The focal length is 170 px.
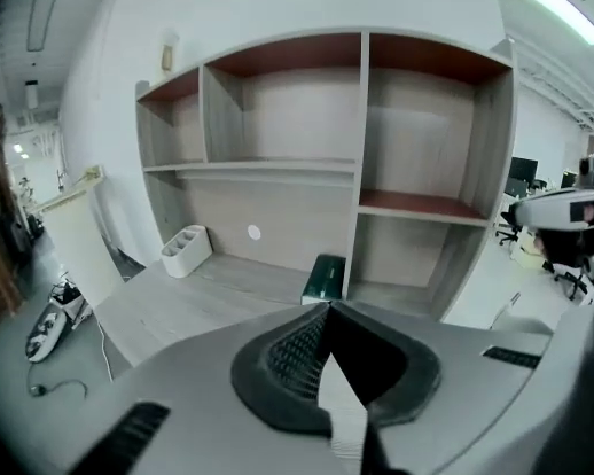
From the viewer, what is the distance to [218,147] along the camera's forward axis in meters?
0.351

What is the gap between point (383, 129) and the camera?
0.967 ft

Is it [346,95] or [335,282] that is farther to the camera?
[335,282]

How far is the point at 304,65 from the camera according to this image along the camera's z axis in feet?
0.869

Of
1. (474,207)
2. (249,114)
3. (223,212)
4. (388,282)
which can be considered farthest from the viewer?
(223,212)

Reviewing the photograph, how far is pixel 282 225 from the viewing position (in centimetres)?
50.6

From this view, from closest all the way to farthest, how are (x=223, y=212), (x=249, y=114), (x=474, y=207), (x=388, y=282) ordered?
(x=474, y=207) → (x=249, y=114) → (x=388, y=282) → (x=223, y=212)

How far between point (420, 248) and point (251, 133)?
1.780 ft

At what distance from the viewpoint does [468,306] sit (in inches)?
11.49

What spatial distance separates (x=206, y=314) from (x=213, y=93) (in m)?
0.521

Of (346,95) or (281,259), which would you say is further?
(281,259)

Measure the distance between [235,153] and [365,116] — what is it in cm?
33.1

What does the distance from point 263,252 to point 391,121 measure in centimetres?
52.7

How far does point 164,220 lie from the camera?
21.87 inches

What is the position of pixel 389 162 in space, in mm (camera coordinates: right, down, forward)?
(202, -166, 324)

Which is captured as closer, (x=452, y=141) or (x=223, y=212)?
(x=452, y=141)

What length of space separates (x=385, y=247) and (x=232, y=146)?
1.561 feet

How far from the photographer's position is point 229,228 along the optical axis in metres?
0.592

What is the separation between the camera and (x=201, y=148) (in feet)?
1.556

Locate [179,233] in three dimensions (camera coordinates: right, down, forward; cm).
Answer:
(-43.9, -0.7, 59.8)

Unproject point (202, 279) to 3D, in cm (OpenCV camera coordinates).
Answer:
(-30.7, 13.8, 53.7)

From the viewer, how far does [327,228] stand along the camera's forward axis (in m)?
0.462

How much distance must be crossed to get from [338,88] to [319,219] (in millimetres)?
321
